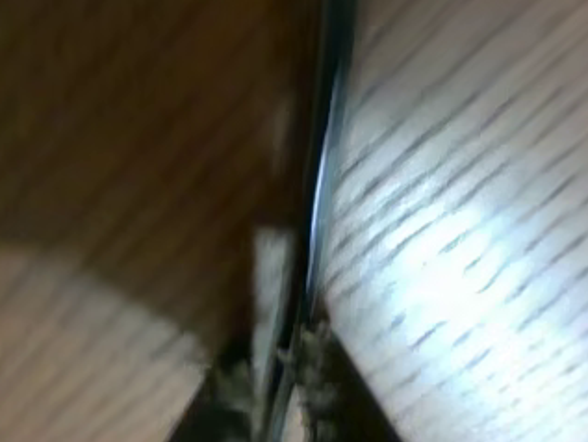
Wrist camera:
What's the distance from my viewpoint to the spot at (386, 387)? -> About 10.9 cm.
What's the distance from my viewpoint to the spot at (577, 32)? -> About 7.6 cm.
What's the distance from my viewpoint to the spot at (21, 192)? -> About 8.2 cm.
